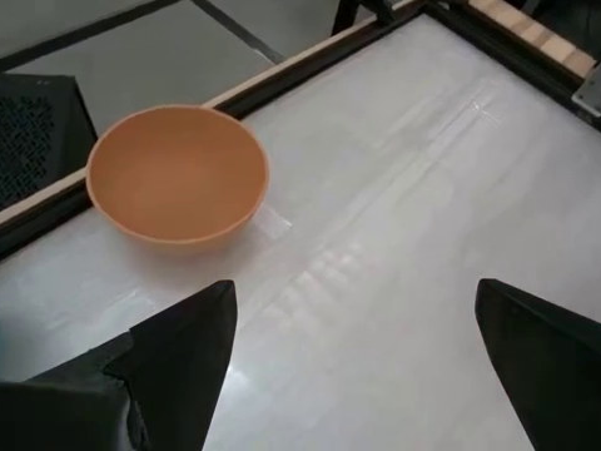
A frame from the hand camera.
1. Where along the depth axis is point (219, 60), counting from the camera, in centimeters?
It's 155 cm away.
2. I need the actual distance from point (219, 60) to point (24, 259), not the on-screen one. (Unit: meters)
That's roughly 1.36 m.
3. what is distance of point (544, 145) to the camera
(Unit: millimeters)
571 mm.
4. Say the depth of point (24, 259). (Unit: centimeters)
Roughly 36 cm.
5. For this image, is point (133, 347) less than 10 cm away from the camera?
yes
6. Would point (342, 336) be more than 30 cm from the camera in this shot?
yes
